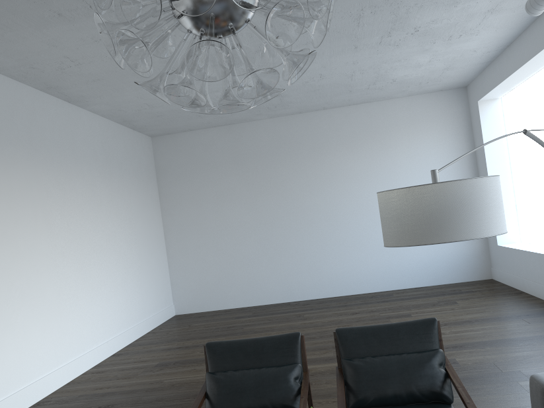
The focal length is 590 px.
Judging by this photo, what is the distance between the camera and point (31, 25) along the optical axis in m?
4.65

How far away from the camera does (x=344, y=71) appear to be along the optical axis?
764 cm

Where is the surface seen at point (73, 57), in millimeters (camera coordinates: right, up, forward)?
(-1897, 1396, 5582)

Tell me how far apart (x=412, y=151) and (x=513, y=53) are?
113 inches

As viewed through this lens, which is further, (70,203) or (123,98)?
(123,98)

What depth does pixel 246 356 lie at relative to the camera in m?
3.68

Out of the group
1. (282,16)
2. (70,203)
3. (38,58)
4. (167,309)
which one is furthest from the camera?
(167,309)

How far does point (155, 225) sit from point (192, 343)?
3.07 metres

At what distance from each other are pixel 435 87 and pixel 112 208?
17.9 feet

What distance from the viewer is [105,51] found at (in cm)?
555

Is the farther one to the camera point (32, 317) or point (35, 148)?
point (35, 148)

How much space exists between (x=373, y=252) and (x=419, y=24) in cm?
477

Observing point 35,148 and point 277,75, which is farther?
point 35,148

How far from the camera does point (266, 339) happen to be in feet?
12.2

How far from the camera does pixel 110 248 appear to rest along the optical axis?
7887 millimetres

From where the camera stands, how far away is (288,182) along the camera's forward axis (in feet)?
33.6

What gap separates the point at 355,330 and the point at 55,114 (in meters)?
4.78

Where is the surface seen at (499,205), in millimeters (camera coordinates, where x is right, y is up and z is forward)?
(774, -5, 2025)

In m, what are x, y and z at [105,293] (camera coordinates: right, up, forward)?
(-2.16, -1.17, 7.51)

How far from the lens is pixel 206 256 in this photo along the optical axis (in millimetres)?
10370

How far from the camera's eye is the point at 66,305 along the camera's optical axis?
6412 mm

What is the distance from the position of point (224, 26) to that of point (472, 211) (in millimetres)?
1087

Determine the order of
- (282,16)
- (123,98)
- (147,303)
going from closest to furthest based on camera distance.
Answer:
(282,16) < (123,98) < (147,303)
